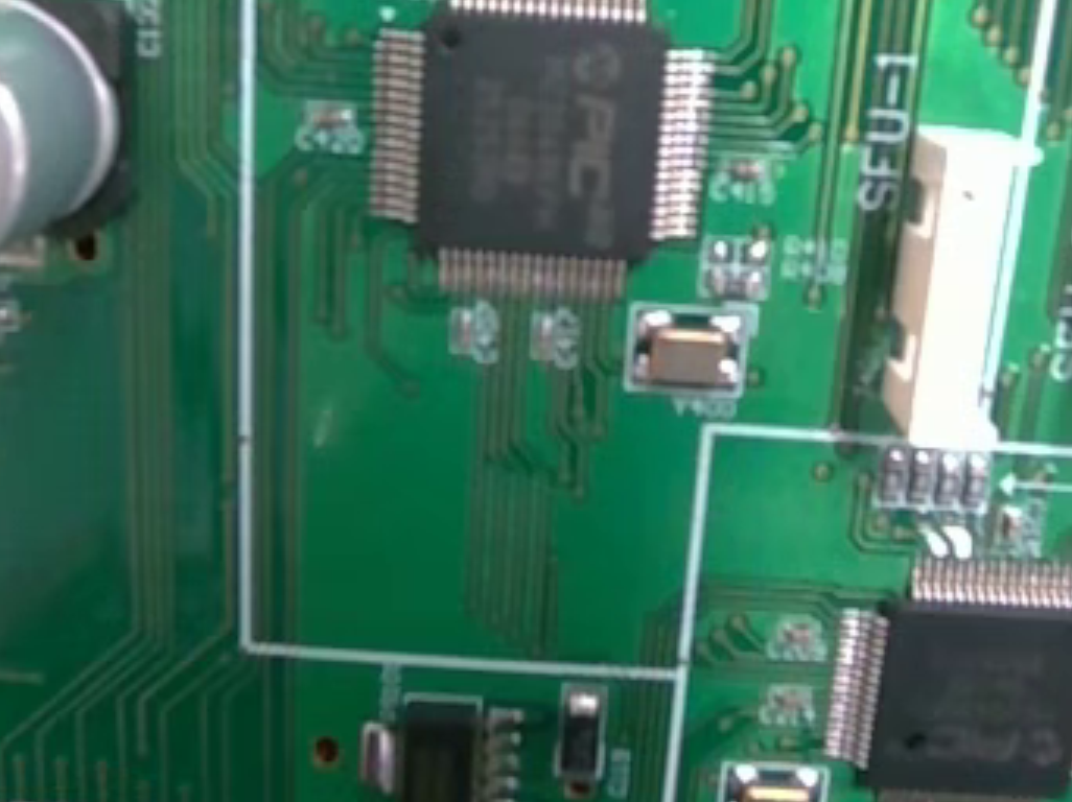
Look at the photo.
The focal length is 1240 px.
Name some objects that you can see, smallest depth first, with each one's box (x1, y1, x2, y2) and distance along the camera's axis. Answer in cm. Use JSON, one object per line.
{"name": "white plastic connector", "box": [884, 128, 1038, 451], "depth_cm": 4.9}
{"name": "black square microchip", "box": [417, 9, 671, 263], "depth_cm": 5.1}

